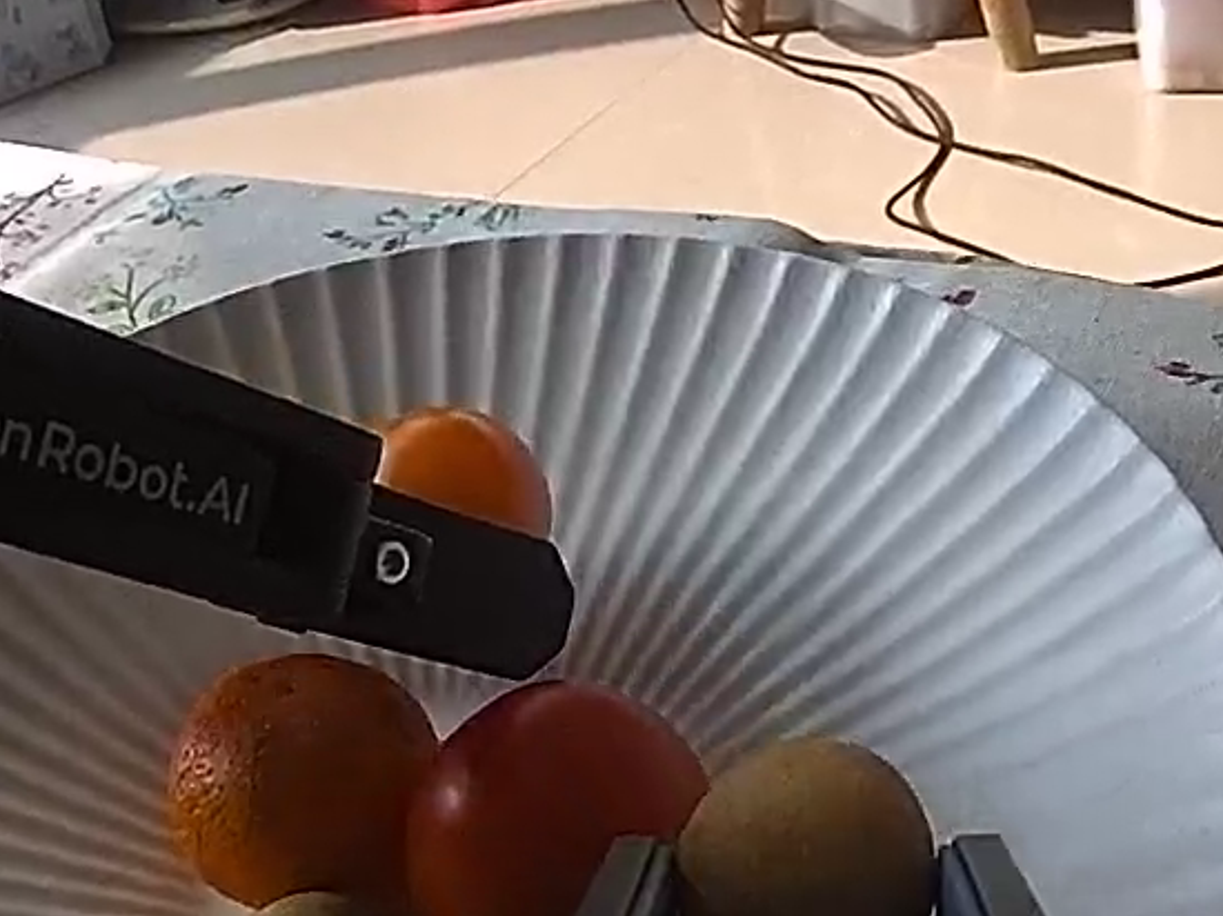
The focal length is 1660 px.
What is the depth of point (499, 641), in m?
0.168
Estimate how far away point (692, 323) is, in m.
0.260
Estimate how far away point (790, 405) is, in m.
0.248
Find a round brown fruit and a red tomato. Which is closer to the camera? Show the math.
Round brown fruit: pixel (810, 874), depth ≈ 13.5 cm
Red tomato: pixel (548, 808), depth ≈ 18.1 cm
Compare the depths: 13.5 < 18.1
Closer to the camera: round brown fruit
